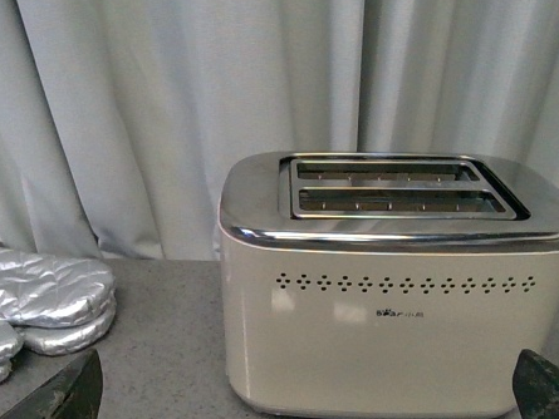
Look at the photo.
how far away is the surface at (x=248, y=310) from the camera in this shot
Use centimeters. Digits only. 35.3
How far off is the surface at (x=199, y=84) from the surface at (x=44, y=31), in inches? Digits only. 6.1
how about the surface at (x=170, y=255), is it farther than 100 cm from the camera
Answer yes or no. No
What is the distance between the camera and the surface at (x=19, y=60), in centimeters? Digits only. 50.6
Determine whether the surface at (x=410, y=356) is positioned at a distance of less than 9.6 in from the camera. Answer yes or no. No
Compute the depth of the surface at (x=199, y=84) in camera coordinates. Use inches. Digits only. 20.3
